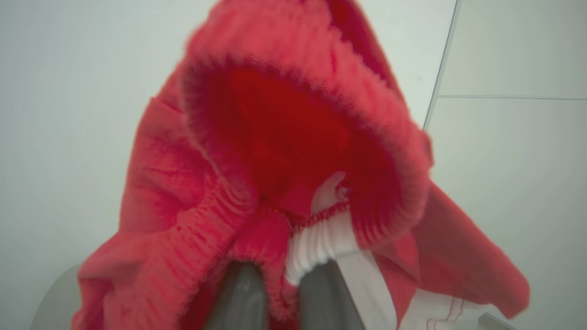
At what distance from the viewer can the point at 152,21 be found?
0.448 metres

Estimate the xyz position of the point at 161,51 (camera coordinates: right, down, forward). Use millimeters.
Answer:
(-288, -287, 476)

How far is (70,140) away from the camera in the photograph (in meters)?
0.446

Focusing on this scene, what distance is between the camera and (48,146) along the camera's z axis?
0.427 m

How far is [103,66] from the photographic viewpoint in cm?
43.3

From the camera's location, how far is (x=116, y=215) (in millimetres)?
532

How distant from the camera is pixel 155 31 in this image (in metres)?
0.457

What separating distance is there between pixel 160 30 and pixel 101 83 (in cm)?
16.5

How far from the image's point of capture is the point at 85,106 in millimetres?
441

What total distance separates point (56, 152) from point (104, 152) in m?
0.083

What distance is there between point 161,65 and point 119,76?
8.6 centimetres

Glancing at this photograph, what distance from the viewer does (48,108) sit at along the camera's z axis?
0.410 metres

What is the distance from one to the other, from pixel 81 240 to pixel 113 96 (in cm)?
34.6

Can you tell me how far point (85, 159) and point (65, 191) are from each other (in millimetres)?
82

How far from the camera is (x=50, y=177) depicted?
0.443 meters

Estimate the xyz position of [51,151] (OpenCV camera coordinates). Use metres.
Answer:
(-0.495, -0.065, 0.432)

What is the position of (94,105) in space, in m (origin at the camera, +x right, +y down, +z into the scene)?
(-0.415, -0.161, 0.448)
